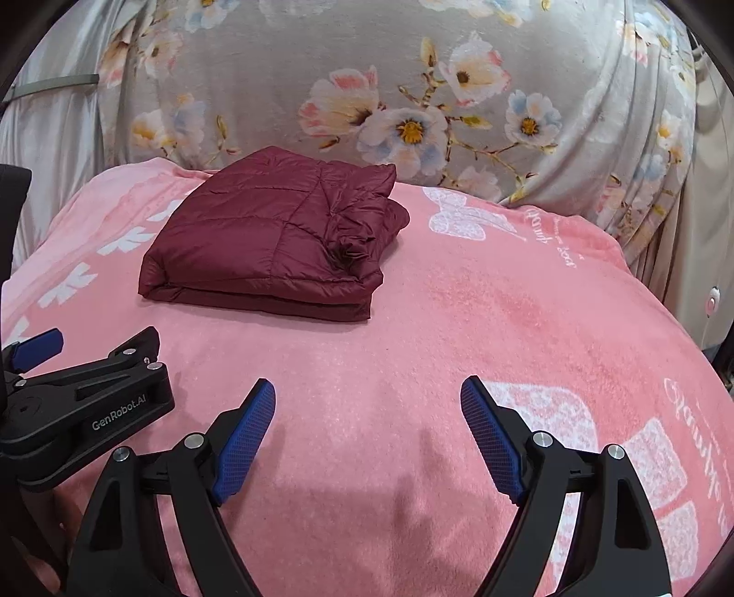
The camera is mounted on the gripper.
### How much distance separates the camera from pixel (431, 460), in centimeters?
14.6

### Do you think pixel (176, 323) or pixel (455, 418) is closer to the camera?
pixel (455, 418)

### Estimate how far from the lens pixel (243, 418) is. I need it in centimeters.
8.2

